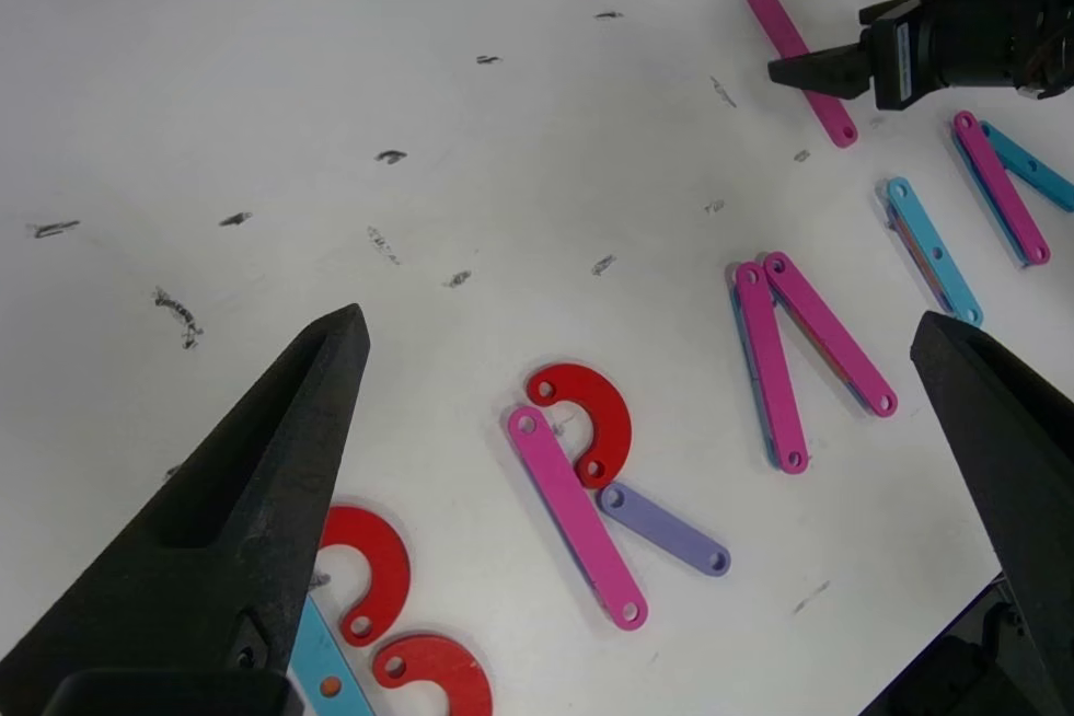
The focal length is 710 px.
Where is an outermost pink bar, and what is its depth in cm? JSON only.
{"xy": [794, 288], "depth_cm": 44.3}
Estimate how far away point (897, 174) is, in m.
0.505
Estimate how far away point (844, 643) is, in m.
0.423
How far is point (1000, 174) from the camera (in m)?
0.527
